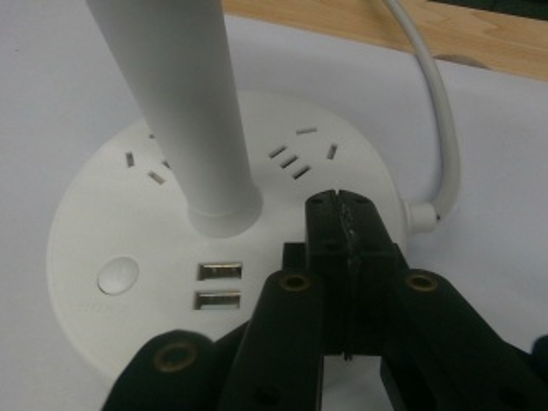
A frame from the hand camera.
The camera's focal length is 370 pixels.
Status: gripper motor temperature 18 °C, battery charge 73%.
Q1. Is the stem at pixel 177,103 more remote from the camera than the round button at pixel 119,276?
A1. No.

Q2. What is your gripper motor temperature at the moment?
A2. 18 °C

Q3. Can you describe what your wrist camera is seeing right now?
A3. My dark gripper is closed above a round white base with power sockets, two USB ports and a round button, and a white post rises from it. A white cable leaves the base on the right. It all sits on a pale surface, with a strip of light wood behind.

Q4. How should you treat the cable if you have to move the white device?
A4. Leave it slack and avoid pulling on it, so the connection isn't strained.

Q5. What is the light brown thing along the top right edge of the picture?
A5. A strip of light wood

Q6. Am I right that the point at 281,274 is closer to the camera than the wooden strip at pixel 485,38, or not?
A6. Yes.

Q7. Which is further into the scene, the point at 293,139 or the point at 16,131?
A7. The point at 16,131 lies farther out.

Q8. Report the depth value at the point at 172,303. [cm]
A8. About 10.7 centimeters from the camera.

